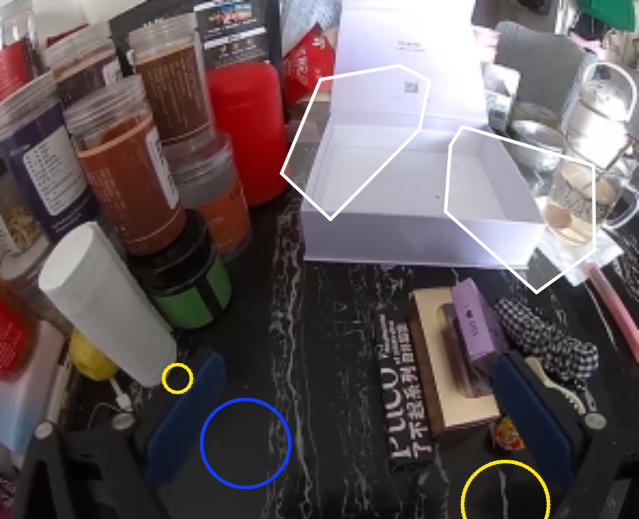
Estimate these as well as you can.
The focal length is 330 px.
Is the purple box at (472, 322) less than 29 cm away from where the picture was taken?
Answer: Yes.
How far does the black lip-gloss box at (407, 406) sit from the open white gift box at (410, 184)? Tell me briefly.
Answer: Roughly 27.2 cm in a straight line.
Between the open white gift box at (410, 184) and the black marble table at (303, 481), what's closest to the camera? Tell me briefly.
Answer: Closer: the black marble table
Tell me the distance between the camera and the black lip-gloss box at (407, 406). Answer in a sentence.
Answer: I'd say 19.0 cm.
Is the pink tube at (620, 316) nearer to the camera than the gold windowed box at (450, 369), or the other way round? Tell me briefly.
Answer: The gold windowed box, I think.
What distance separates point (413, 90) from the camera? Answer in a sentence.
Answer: Its depth is about 40.1 cm.
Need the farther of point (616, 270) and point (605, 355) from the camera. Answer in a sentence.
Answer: That would be point (616, 270).
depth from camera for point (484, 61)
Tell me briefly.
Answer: 46.1 cm from the camera.
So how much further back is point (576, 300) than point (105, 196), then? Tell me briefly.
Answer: 6.6 cm behind.
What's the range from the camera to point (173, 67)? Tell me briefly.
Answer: 20.0 cm or so.
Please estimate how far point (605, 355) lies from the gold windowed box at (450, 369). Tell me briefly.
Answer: Approximately 17.9 cm.
